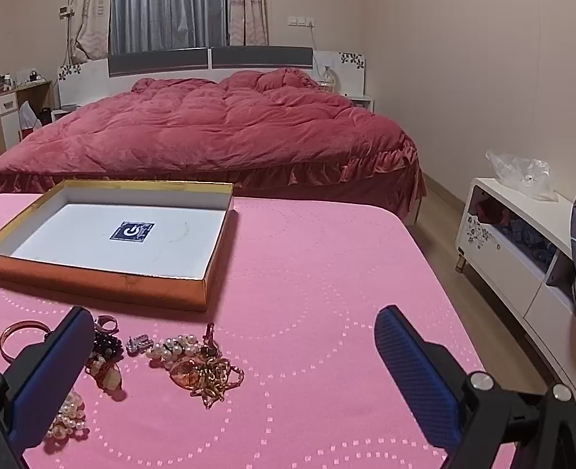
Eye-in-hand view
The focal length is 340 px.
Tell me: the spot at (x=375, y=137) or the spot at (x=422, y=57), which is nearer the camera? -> the spot at (x=375, y=137)
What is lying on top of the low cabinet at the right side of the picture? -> It is a crumpled clear plastic bag.
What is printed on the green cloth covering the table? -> The cloth is pink, with a pattern of white dots.
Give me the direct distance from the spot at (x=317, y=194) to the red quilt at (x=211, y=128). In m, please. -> 0.52 meters
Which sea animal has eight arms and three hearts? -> An octopus
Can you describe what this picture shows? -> A robot gripper is over a pink-covered table with jewellery and a shallow box on it, in a bedroom with a large bed behind.
